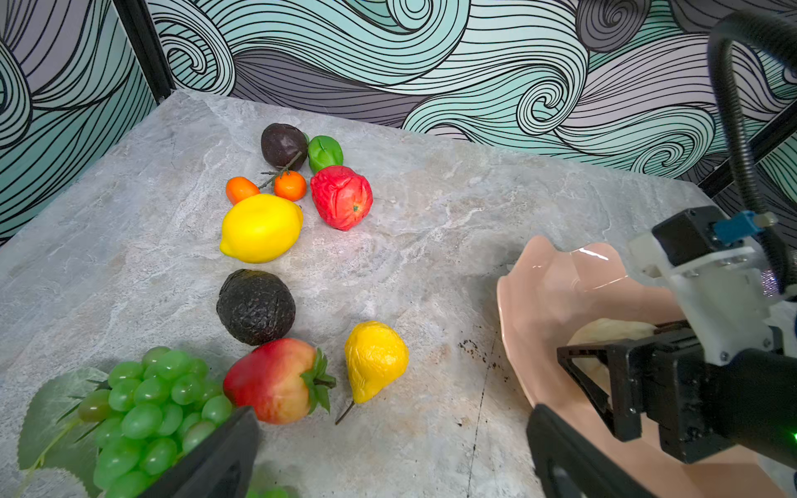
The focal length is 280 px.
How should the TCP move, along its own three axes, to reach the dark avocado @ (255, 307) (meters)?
0.107 m left, then 0.047 m down, then 0.123 m forward
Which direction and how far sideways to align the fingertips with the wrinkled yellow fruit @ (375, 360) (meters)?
0.012 m left
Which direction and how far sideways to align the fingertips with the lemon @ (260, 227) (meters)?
0.127 m left
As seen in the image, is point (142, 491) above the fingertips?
no
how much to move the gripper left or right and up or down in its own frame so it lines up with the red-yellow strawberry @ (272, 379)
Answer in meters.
0.083 m left, then 0.074 m down
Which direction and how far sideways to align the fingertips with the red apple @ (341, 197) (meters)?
0.055 m left
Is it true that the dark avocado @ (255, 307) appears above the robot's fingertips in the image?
yes
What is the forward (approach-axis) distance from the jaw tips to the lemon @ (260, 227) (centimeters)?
19.8 cm
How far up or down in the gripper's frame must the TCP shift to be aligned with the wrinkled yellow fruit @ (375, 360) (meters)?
0.081 m down
